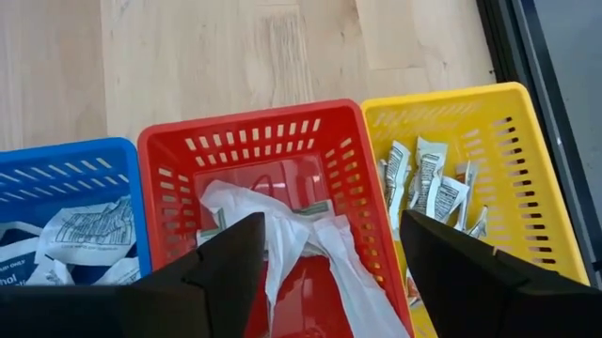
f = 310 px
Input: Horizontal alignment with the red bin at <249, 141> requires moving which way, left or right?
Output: Relative to my fingers, the red bin at <249, 141> is on my left.
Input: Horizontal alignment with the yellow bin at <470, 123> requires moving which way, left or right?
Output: Relative to my fingers, the yellow bin at <470, 123> is on my right.
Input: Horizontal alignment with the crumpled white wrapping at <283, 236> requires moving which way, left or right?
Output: Relative to my fingers, the crumpled white wrapping at <283, 236> is on my left.
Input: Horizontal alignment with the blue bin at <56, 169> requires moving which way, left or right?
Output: Relative to my fingers, the blue bin at <56, 169> is on my left.
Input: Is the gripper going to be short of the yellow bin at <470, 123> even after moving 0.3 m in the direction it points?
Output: no
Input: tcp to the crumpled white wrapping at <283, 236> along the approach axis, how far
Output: In the pointing direction, the distance still to close between the jaws and the crumpled white wrapping at <283, 236> is 59 mm.
